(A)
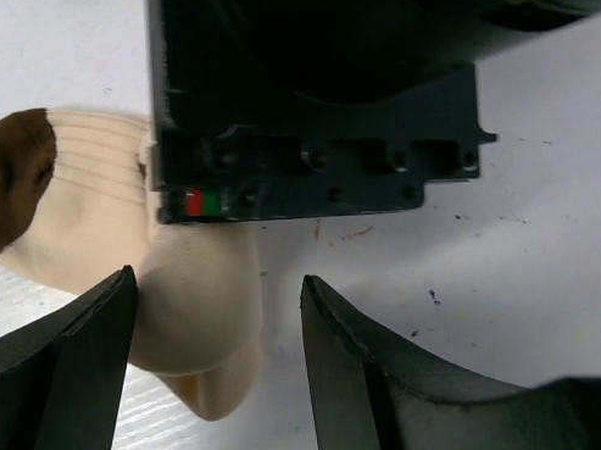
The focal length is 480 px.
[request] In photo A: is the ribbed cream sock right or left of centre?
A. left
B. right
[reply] A
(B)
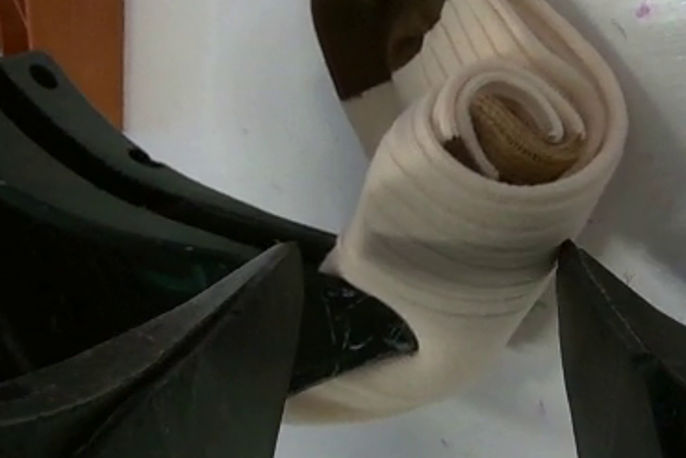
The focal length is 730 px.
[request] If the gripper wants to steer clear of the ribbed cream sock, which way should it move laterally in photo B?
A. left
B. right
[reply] A
